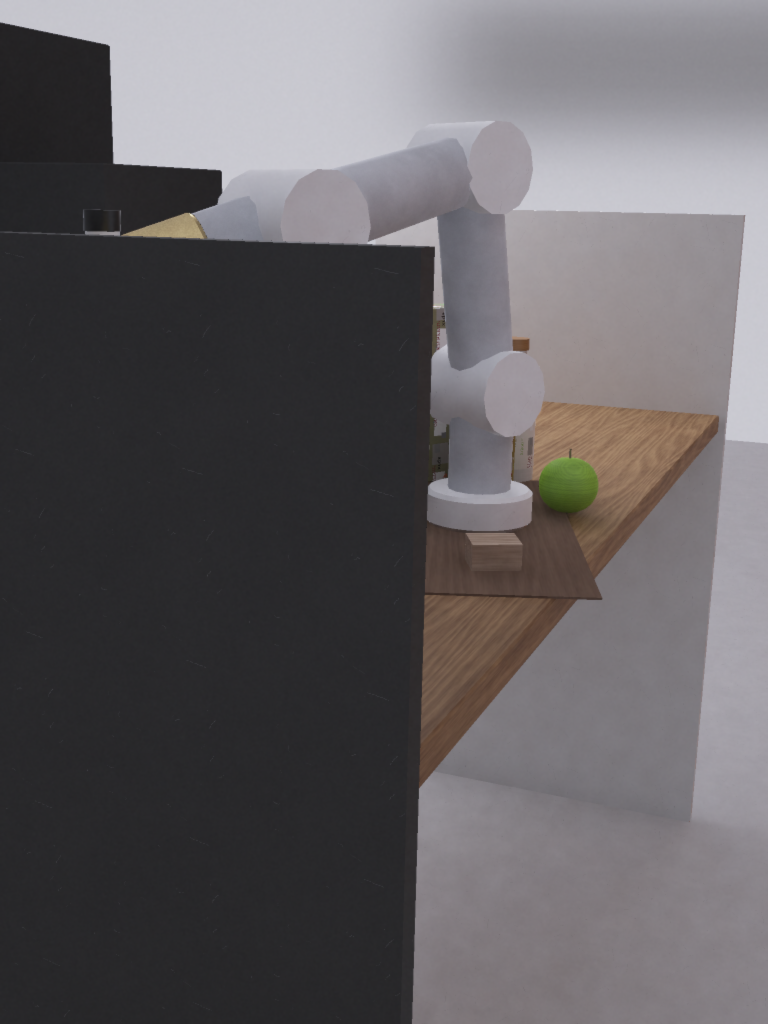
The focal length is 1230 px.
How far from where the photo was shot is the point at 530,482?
142.6cm

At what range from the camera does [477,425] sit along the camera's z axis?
118.9cm

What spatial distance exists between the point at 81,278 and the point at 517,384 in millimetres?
572

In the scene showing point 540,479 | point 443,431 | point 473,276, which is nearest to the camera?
point 473,276

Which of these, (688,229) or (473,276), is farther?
(688,229)

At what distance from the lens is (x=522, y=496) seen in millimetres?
1211

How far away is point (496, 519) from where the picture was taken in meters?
1.194

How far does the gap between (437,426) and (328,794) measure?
75.3 centimetres

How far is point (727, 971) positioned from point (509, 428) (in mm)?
934

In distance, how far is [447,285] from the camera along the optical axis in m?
1.167

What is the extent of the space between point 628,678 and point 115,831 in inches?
56.17

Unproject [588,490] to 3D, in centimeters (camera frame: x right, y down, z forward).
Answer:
(21.0, -2.2, 126.3)

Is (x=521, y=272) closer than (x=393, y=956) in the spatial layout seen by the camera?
No

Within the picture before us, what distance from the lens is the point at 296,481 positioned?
2.197 feet

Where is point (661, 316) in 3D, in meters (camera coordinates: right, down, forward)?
(0.433, -0.305, 1.922)

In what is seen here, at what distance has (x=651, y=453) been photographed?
1617 mm

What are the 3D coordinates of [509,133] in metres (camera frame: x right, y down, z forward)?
(0.113, -0.341, 1.110)

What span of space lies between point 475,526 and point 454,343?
0.178 meters

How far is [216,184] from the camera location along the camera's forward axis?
335.0cm

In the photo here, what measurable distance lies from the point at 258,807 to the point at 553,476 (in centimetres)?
62.9

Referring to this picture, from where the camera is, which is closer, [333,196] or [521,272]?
[333,196]

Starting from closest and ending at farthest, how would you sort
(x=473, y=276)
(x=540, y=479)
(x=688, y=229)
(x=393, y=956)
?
(x=393, y=956)
(x=473, y=276)
(x=540, y=479)
(x=688, y=229)

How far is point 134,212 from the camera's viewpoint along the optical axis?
3.007 meters
